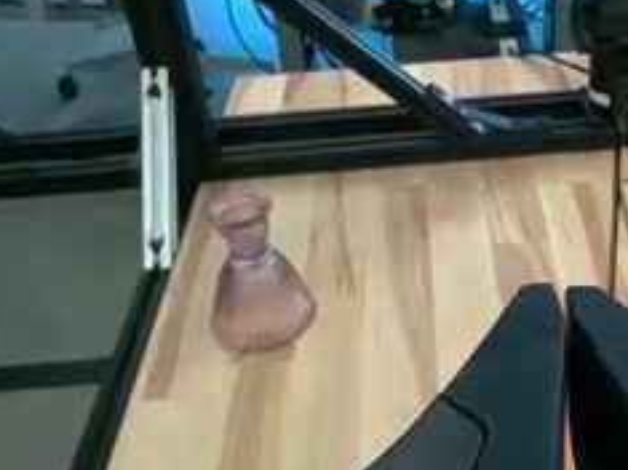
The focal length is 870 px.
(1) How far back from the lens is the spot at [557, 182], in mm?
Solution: about 675 mm
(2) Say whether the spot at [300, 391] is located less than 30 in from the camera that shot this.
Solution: yep
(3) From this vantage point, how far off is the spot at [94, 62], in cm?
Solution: about 296.9 cm
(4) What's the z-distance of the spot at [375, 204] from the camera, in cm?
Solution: about 69.1 cm
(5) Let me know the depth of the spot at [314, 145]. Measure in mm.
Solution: about 751 mm
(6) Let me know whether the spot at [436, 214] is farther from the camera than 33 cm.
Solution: yep
